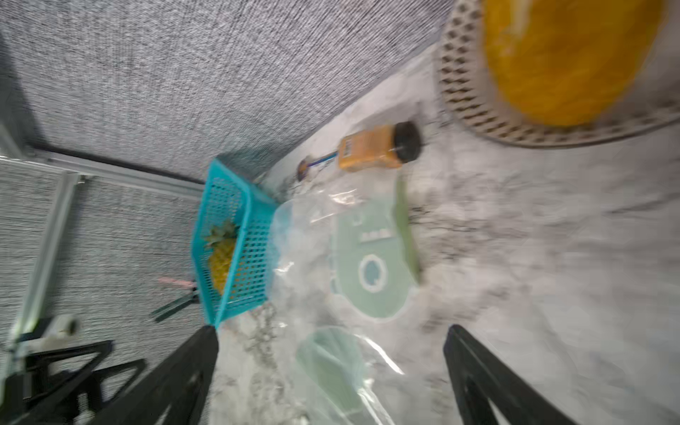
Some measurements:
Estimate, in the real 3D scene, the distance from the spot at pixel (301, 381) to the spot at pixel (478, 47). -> 469 millimeters
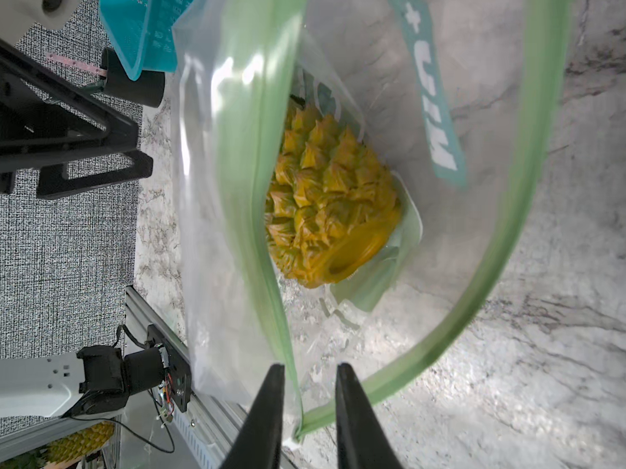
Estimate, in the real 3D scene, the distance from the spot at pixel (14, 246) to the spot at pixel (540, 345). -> 877 millimeters
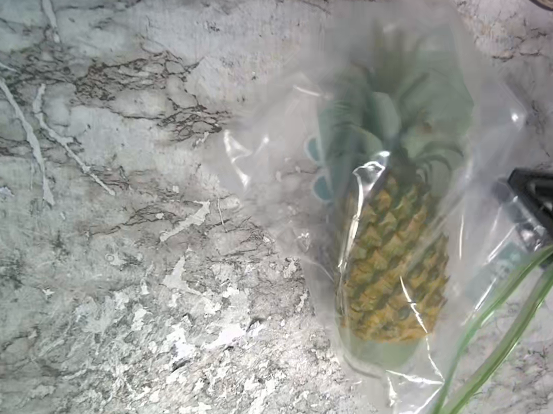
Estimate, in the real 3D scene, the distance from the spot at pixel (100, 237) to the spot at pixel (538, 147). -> 465 millimeters
